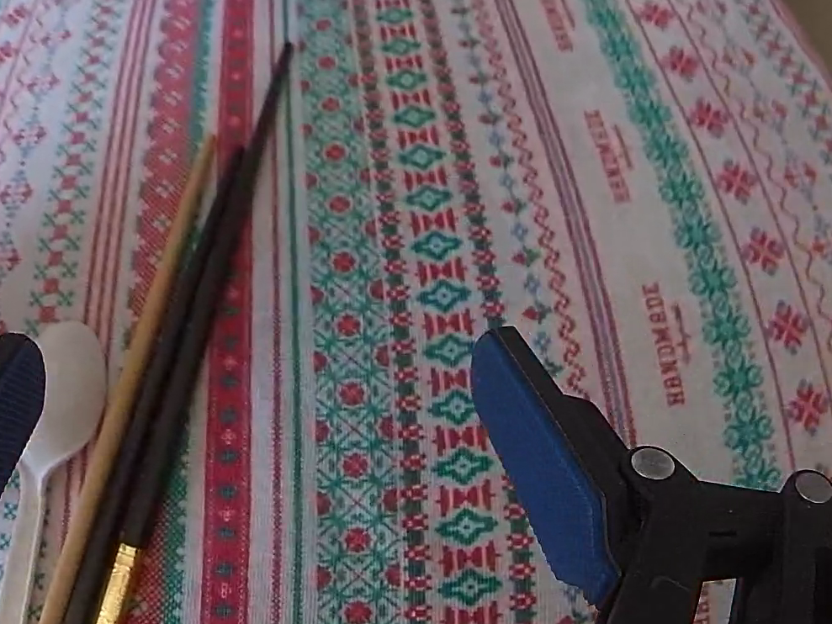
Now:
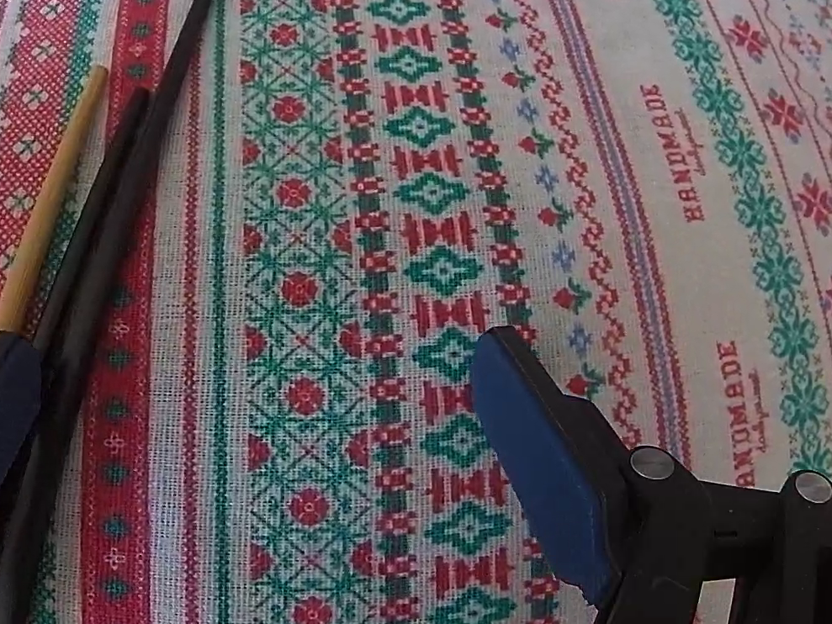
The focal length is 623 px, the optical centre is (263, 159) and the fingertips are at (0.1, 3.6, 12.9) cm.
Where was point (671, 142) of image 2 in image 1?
[607, 149]
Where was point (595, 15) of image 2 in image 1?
[551, 65]
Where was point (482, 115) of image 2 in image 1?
[464, 145]
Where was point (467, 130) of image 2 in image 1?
[454, 157]
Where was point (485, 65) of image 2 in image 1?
[467, 111]
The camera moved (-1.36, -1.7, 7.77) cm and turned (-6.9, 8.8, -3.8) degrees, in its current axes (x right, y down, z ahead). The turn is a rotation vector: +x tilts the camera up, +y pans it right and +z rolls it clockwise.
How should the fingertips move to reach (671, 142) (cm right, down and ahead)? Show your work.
Same point in image 1: (607, 149)
Lens distortion: too large to triangulate
Depth by eye ~ 13.5 cm
Right of the camera ~ 10.5 cm
Down from the camera ~ -0.4 cm
Offset = (right, down, depth) - fingertips = (10.5, -0.4, 13.5) - (0.1, 3.6, 12.9) = (10.4, -4.0, 0.6) cm
If I closed now, would that point be between the fingertips? no
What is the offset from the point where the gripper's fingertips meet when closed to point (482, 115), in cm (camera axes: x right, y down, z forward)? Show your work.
Same point in image 1: (464, 145)
Lens distortion: small
Corrected for the turn = (464, 145) rotated by (6.9, -8.8, 3.8) degrees = (367, 81)
Disparity in x = 367 - 482 = -115 px
Pixels from centre = 367 - 263 = 104 px
Depth = (focal length * move right - pixels from centre * move ahead) / disparity = (623 * (-1.36) - 104 * 7.77) / (-115) = (-847.28 - 808.08) / (-115) = -1655.36 / (-115) = 14.4 cm
Right of the camera ~ 5.3 cm
Down from the camera ~ -1.1 cm
Offset = (right, down, depth) - fingertips = (5.3, -1.1, 14.4) - (0.1, 3.6, 12.9) = (5.2, -4.7, 1.5) cm
If I closed now, would that point be between the fingertips? no
